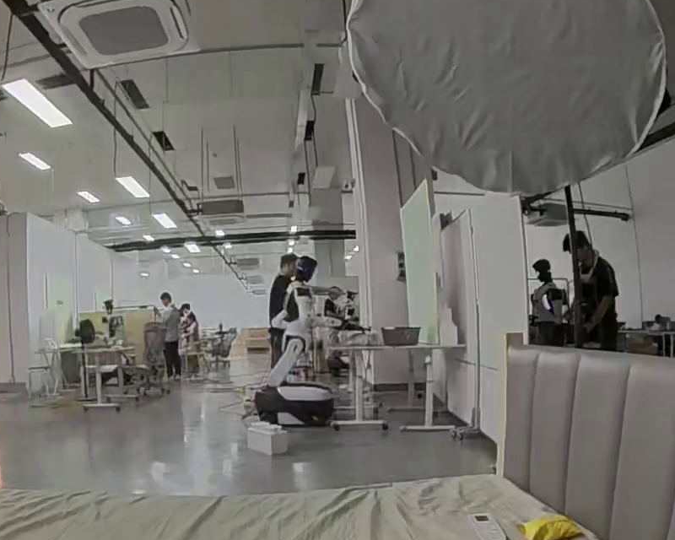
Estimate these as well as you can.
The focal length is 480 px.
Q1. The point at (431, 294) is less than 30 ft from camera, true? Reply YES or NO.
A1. YES.

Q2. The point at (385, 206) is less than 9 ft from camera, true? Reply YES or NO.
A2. NO.

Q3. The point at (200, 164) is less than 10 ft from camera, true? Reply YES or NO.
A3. NO.

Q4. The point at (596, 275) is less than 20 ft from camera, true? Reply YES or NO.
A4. YES.

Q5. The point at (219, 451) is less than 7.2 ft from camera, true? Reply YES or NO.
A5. NO.

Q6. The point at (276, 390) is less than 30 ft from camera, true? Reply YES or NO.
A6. YES.

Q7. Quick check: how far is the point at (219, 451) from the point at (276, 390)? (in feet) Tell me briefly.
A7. Straight line: 2.9 ft.

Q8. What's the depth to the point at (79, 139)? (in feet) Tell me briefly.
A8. About 22.8 ft.

